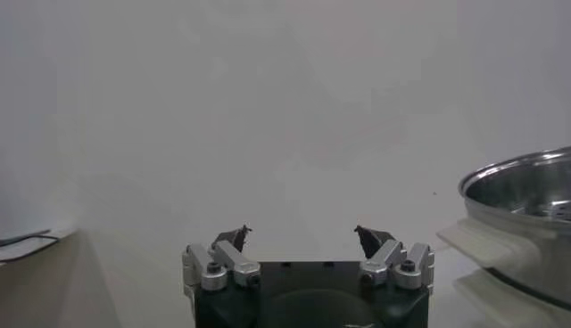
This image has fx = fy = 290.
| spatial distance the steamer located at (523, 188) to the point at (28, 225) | 86.4cm |
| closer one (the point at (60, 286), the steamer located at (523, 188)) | the steamer located at (523, 188) |
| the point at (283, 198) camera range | 61.6cm |
